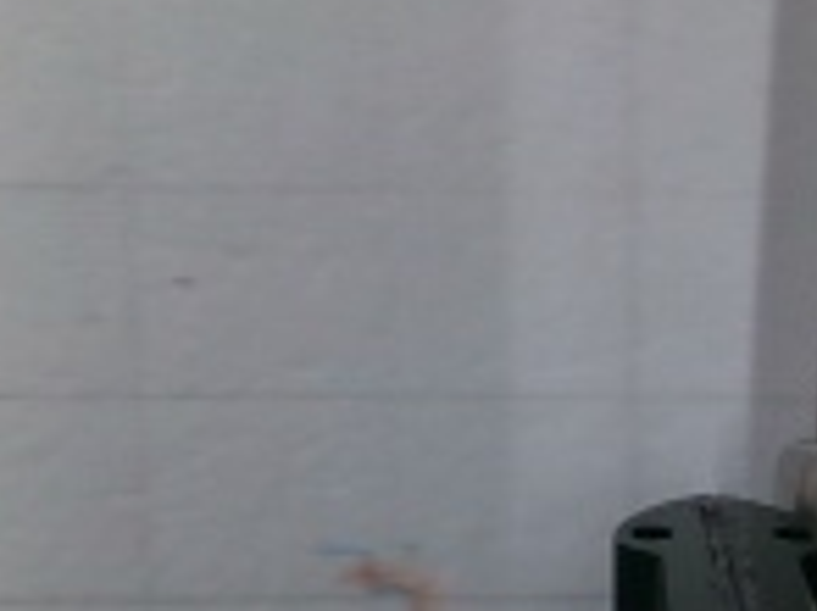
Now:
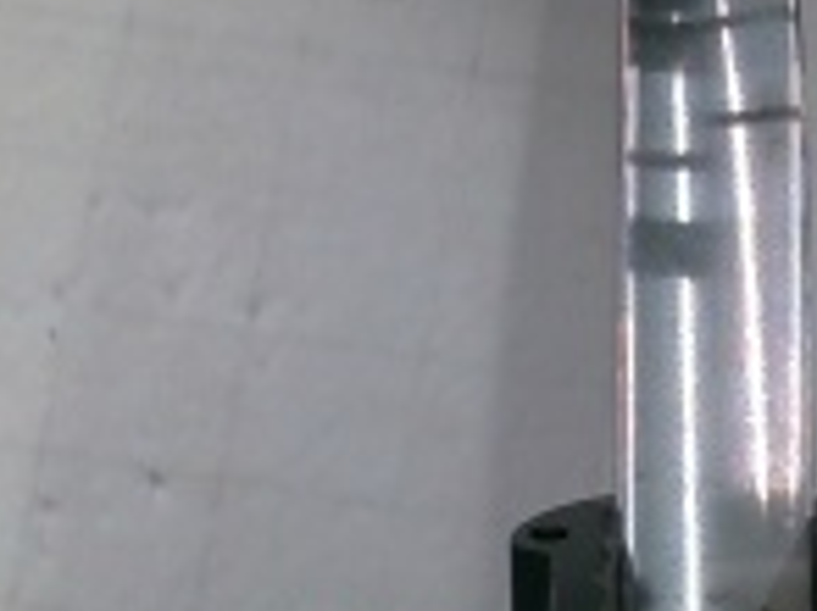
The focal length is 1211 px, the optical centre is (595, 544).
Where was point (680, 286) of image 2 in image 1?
moved
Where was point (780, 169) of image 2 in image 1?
moved
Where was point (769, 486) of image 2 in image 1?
moved
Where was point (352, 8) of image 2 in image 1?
out of view
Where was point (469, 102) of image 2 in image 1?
out of view
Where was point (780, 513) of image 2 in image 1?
moved
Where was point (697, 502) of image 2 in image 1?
moved
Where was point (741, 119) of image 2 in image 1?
moved
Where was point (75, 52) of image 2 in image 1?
out of view
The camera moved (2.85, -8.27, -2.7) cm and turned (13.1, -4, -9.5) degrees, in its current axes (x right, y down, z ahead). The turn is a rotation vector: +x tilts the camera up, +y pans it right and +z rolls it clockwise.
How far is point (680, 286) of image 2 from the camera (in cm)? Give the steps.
Match in image 1: it moved, so can't triangulate
Depth ≈ 9.6 cm
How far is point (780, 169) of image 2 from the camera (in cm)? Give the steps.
Match in image 1: it moved, so can't triangulate
Depth ≈ 9.4 cm
